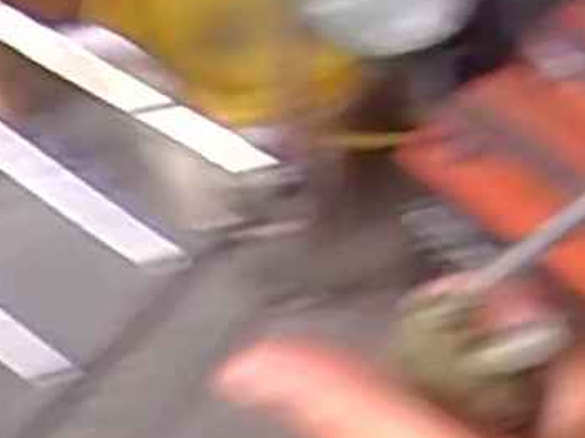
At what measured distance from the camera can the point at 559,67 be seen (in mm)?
785

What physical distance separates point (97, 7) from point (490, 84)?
0.26 meters

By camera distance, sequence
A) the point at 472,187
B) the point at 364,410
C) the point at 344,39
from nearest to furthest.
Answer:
1. the point at 364,410
2. the point at 472,187
3. the point at 344,39

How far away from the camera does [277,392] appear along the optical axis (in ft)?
0.94

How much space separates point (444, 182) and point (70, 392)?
0.25m

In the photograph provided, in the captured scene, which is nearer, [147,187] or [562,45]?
[562,45]

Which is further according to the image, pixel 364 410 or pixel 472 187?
pixel 472 187

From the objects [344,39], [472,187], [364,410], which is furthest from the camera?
[344,39]

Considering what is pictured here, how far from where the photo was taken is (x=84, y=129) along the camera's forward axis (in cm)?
91.6

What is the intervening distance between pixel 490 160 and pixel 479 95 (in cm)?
4.6

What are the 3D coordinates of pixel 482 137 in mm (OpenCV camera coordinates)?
(109, -47, 768)

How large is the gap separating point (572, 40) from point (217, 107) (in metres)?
0.21

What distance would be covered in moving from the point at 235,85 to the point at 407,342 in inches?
20.02

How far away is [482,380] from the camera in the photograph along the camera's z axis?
29.4 centimetres

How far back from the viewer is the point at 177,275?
0.69m

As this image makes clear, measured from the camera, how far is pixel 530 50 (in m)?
0.80

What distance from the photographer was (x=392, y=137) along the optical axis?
82.9cm

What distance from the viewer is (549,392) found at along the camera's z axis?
0.968 feet

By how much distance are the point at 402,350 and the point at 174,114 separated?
1.521 ft

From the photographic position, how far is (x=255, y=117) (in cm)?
80.0

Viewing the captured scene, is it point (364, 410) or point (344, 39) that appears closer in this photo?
point (364, 410)

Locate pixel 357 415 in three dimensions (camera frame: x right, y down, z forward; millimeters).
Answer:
(14, 42, 284)

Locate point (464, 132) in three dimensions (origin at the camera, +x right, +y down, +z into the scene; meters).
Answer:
(0.099, -0.050, 0.771)
